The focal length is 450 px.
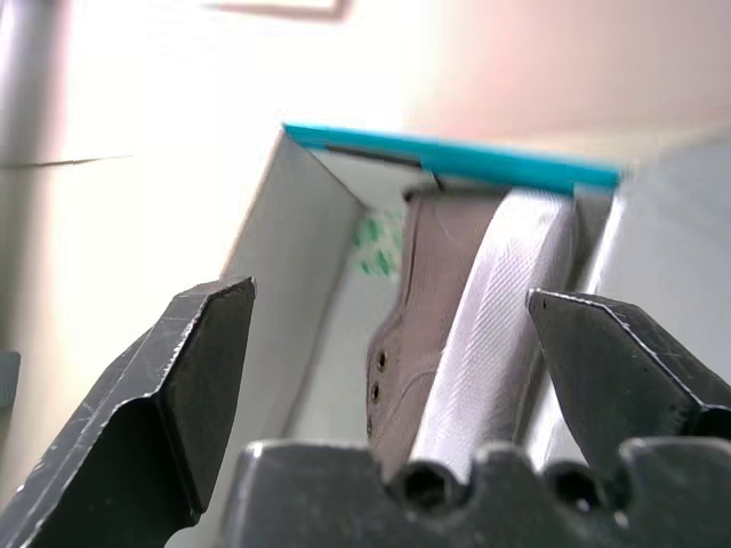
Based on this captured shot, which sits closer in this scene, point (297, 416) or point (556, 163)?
point (556, 163)

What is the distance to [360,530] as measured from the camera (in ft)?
0.148

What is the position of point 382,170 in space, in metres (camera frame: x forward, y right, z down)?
(0.209, 0.010, -0.047)

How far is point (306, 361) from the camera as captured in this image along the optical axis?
270 mm

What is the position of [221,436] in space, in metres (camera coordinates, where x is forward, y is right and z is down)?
(0.076, -0.023, 0.028)

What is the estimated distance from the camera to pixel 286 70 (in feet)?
1.036

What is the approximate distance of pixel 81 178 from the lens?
372 mm

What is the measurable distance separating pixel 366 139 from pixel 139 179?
23.7 cm

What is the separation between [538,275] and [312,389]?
0.167 m

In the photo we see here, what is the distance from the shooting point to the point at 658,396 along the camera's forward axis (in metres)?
0.066

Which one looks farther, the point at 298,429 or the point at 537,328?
the point at 298,429

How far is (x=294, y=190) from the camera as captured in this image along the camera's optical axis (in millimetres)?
227

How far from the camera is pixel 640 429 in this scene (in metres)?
0.068

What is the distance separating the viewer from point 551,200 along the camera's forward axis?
0.145m

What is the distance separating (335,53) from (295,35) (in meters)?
0.041

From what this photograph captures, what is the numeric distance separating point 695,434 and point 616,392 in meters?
0.014

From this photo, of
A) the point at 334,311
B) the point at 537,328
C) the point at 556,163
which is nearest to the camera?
the point at 537,328

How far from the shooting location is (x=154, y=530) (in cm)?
6.2

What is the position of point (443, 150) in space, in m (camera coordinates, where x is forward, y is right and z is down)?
(0.161, 0.030, -0.043)

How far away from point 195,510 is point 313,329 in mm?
200

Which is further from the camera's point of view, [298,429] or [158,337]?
[298,429]

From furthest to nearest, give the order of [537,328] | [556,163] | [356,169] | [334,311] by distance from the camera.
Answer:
1. [334,311]
2. [356,169]
3. [556,163]
4. [537,328]
